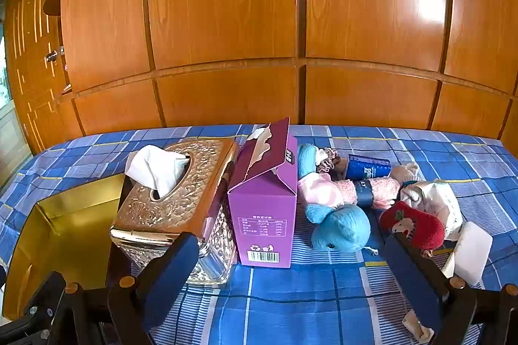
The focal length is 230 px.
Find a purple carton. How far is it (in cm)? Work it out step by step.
Location: (265, 203)
Edges: (228, 191), (296, 193)
Size in the image = sqrt((296 - 228)^2 + (193 - 191)^2) = 68 px
True size ≈ 5.9 cm
Depth = focal length * true size / size in the image = 230 * 5.9 / 68 = 20.0 cm
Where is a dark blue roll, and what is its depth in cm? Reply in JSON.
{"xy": [367, 168], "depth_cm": 34.9}
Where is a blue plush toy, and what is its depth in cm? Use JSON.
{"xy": [341, 225], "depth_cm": 23.8}
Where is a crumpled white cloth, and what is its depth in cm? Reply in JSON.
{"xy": [434, 199], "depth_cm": 28.3}
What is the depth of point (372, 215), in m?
0.324
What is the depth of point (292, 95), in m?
0.546
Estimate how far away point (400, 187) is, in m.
0.327
